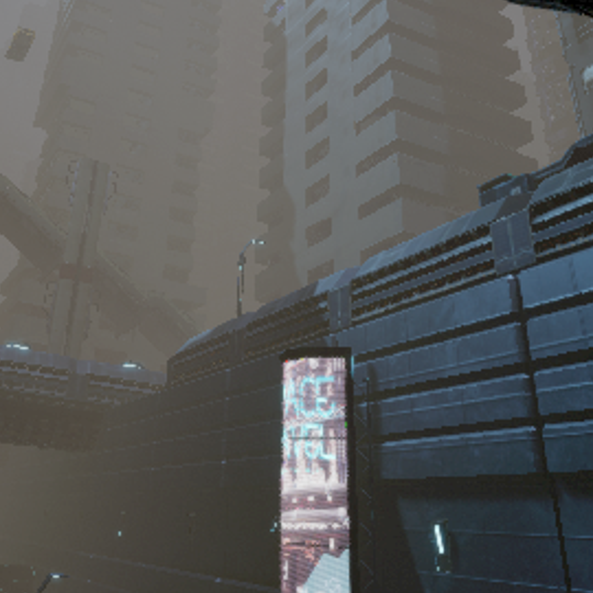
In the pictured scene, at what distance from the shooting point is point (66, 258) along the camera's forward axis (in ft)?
151

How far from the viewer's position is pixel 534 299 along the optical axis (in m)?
14.2

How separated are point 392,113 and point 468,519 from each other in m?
32.0

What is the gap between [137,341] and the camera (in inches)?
2433

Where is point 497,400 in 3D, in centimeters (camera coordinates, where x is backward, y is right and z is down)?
(-1467, 369, 177)

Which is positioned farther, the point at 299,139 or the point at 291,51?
the point at 291,51

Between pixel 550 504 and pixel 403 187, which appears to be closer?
pixel 550 504

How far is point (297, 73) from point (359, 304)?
3953cm

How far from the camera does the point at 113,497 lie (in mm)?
32004

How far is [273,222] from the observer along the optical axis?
54.8 meters

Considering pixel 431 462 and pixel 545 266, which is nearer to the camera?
pixel 545 266

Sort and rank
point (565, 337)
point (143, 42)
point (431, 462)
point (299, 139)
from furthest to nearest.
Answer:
point (143, 42) > point (299, 139) > point (431, 462) > point (565, 337)

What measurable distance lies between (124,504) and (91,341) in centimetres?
3095

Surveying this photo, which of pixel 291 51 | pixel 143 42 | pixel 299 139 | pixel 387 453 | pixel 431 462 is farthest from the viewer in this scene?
pixel 143 42

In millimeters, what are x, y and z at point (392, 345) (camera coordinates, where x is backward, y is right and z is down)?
(-17471, 2134, 969)

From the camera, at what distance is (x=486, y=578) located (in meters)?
14.7

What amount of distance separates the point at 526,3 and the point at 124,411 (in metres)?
29.7

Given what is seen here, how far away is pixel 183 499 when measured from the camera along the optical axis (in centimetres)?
2605

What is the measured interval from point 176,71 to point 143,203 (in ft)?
53.9

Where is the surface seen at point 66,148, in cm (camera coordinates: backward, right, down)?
(-6339, -2178, -1402)

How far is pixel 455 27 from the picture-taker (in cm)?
4857

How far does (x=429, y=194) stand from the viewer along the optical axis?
4299cm

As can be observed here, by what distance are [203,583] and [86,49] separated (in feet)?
191
